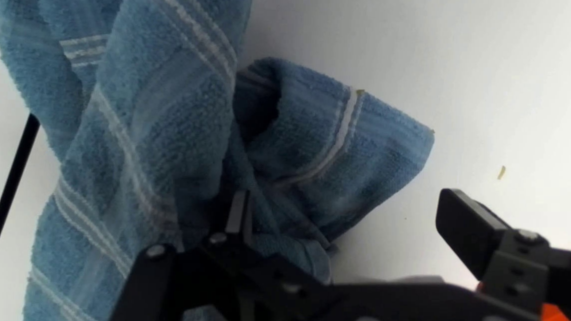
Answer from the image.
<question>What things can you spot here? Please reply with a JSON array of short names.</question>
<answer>["blue striped cloth", "white surface", "black gripper", "orange object at the corner", "small yellowish-brown speck", "thin black strip at the left edge"]</answer>
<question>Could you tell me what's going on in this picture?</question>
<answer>A crumpled blue cloth with pale stripes lies on a white surface, seen from close up. Black gripper parts reach in from the bottom of the view, with a bit of orange showing in the lower right corner. A tiny yellowish-brown speck also sits on the surface to the right.</answer>
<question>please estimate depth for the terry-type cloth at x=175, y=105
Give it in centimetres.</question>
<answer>Roughly 12.3 centimetres</answer>
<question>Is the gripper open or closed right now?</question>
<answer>The gripper is open, with a wide gap between its two black fingers.</answer>
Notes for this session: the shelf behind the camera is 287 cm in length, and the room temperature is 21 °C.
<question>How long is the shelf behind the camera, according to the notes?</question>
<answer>287 cm</answer>
